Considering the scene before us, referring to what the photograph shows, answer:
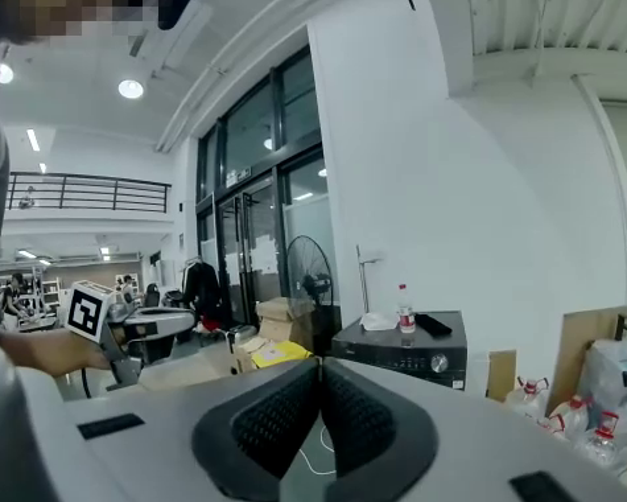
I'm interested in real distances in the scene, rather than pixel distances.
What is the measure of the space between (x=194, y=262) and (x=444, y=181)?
11.889 feet

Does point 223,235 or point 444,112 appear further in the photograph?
point 223,235

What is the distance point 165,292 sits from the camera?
3821 mm

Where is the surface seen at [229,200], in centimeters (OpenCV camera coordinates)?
(-141.4, -86.0, 320.9)

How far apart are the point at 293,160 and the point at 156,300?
123.01 inches

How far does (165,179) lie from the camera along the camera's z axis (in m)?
4.314

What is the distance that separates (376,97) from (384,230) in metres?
1.151

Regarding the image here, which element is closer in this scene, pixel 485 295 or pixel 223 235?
pixel 485 295

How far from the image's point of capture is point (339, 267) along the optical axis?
5.417ft

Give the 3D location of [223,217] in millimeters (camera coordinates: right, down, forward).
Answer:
(-1571, -601, 3363)

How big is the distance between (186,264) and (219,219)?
41.28 inches

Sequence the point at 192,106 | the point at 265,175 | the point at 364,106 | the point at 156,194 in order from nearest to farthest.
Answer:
the point at 364,106
the point at 265,175
the point at 192,106
the point at 156,194

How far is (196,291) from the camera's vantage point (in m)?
2.987

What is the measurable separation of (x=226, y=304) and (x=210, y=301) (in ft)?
1.063

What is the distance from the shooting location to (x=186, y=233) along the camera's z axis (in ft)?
12.555

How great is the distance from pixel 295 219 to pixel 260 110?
2088mm

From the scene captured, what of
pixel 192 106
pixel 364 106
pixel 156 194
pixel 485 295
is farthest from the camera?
pixel 156 194

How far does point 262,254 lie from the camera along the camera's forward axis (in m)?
2.744

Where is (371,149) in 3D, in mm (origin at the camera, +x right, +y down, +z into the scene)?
(456, -817, 1487)

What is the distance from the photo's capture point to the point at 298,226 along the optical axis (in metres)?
2.348

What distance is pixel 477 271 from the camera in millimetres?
1065

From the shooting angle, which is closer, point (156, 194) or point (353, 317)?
point (353, 317)

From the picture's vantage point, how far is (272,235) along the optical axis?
102.54 inches
